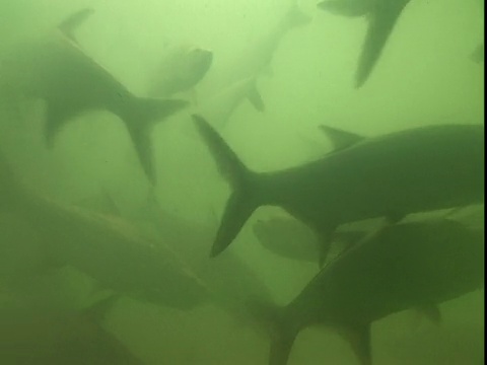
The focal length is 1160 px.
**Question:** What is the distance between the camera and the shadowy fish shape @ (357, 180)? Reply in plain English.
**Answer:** The shadowy fish shape @ (357, 180) lies at roughly 4.30m from the camera.

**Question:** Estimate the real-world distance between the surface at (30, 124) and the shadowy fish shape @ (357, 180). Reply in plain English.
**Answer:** A string stretched from the surface at (30, 124) to the shadowy fish shape @ (357, 180) would measure 1.25m.

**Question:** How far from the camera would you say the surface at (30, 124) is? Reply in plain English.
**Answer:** From the lens, the surface at (30, 124) is about 4.38m away.

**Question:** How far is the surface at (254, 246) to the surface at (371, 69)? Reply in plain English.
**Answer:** From the surface at (254, 246) to the surface at (371, 69) it is 0.80m.

